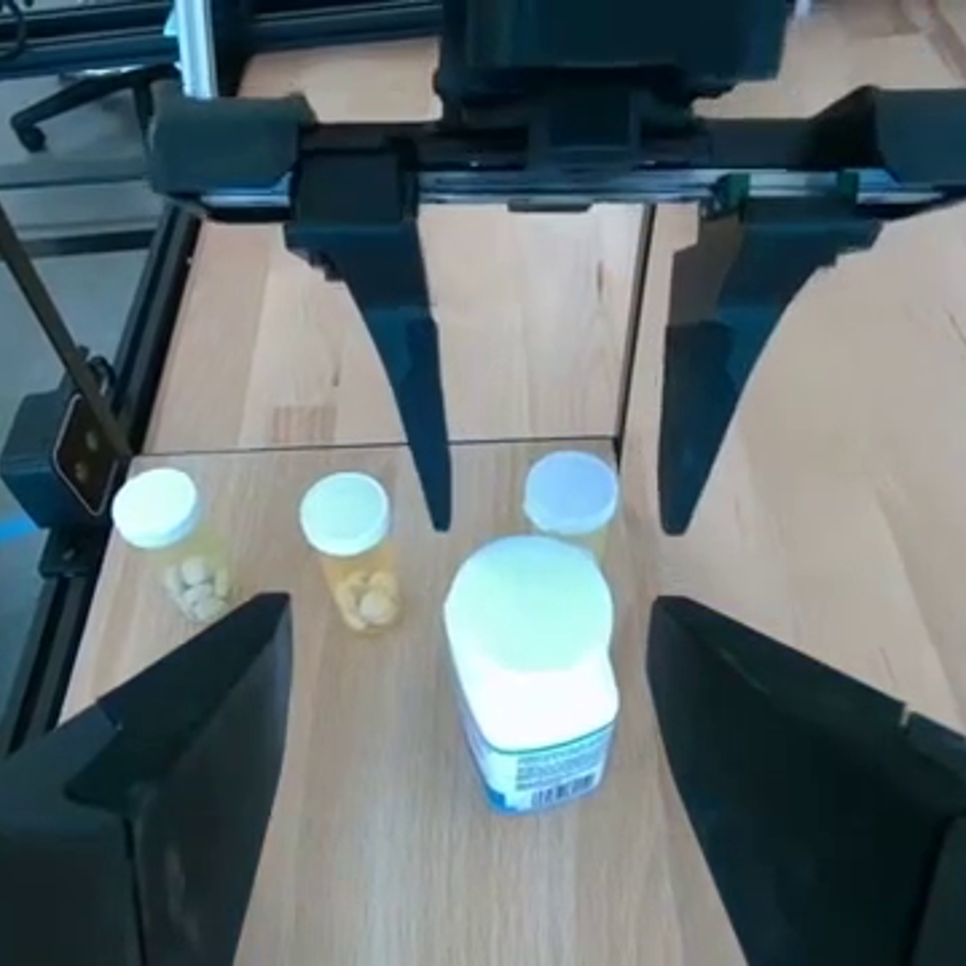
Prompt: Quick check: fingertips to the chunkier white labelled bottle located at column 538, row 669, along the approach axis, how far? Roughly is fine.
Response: Around 3 inches.

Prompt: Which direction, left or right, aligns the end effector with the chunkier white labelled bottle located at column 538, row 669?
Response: Right.

